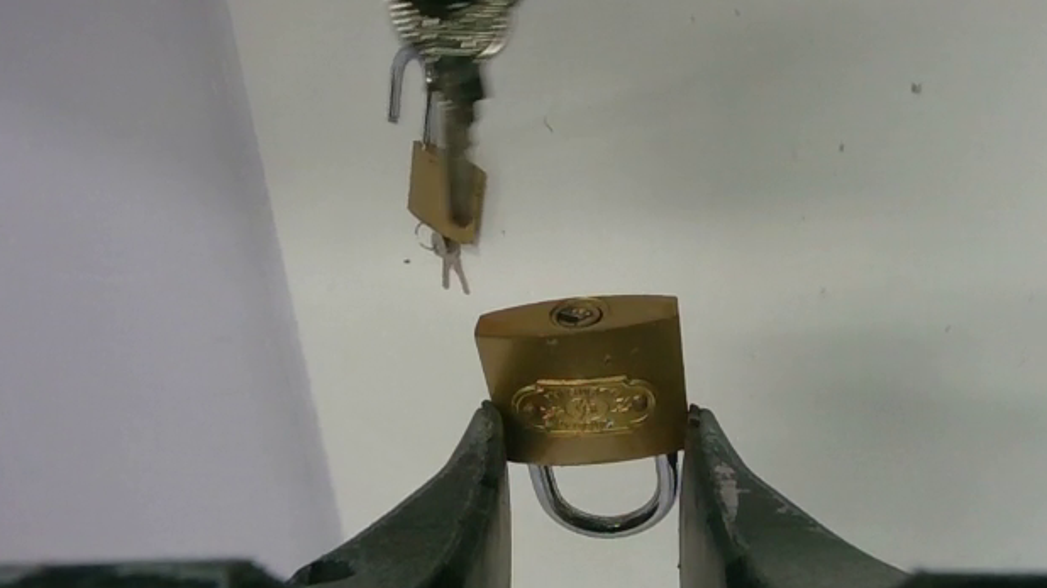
Q1. Quick check: the brass padlock @ (583,370) wider than 5.1 centimetres?
A1. No.

